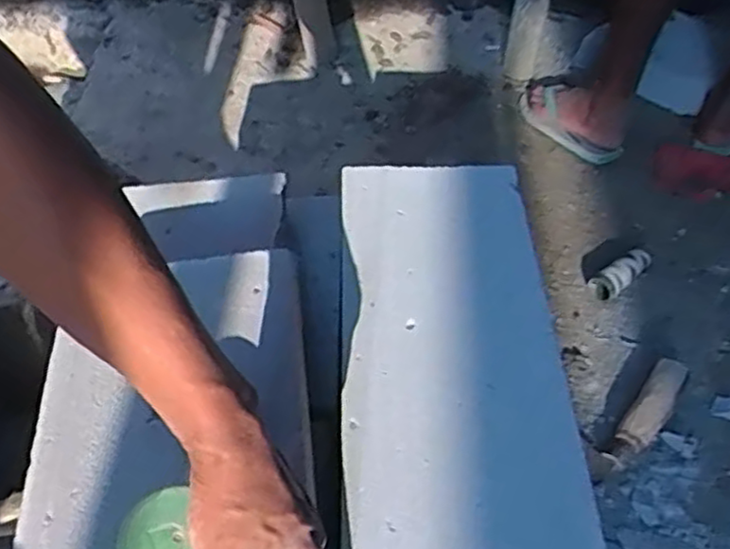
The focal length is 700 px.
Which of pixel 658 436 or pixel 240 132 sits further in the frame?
pixel 240 132

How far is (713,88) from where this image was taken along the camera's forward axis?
4.121 ft

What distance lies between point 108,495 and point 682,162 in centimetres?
111.3

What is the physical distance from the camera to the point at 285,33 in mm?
1520

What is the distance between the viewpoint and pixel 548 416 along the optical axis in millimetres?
588

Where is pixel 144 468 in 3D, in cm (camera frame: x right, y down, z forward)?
(-15.4, 13.5, 48.8)

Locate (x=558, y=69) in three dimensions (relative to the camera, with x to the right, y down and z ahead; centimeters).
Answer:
(40.3, -42.7, 146.2)

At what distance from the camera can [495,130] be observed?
52.20 inches

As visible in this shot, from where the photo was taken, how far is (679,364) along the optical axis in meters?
0.948

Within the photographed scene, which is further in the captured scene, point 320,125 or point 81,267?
point 320,125

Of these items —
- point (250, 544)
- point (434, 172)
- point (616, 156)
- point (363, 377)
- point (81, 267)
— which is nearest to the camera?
point (81, 267)

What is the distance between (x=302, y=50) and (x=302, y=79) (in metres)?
0.072

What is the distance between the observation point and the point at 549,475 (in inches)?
21.87

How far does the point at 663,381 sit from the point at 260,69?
99.3cm

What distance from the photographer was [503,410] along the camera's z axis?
1.960 ft

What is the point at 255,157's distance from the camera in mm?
1284

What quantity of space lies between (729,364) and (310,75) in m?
0.947

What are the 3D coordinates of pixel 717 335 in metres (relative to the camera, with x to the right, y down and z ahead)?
(0.510, 0.088, 1.014)

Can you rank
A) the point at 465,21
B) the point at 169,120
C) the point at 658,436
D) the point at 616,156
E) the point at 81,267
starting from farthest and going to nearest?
the point at 465,21
the point at 169,120
the point at 616,156
the point at 658,436
the point at 81,267

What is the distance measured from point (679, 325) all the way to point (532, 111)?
0.517 metres

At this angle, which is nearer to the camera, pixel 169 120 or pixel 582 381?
pixel 582 381

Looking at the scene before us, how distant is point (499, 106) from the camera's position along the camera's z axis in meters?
1.390

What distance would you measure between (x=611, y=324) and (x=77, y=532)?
0.793 m
